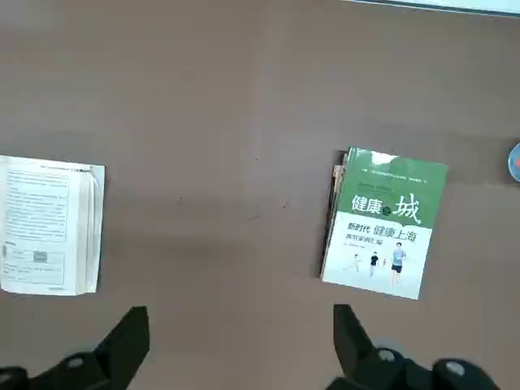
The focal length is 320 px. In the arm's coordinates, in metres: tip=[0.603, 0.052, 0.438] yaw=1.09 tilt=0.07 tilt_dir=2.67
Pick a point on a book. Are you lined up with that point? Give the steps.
Book: pixel (385, 198)
Where the gripper would land: (257, 214)
Gap right in the picture ≈ 0.221 m
Gap up in the picture ≈ 0.030 m
Picture right, in the arm's axes = (cos(yaw), sin(yaw)) = (cos(1.09), sin(1.09)) = (0.462, 0.887)
Picture up, in the arm's axes = (-sin(yaw), cos(yaw)) = (-0.887, 0.462)
Move = gap right * picture right + gap up * picture up = 0.221 * (0.462, 0.887) + 0.030 * (-0.887, 0.462) = (0.075, 0.210) m
New position = tip + move = (0.603, 0.052) + (0.075, 0.210) = (0.678, 0.262) m
Distance to move = sqrt(0.075^2 + 0.210^2) = 0.223 m
Lined up (within 0.02 m)? 0.223 >= 0.02, so no
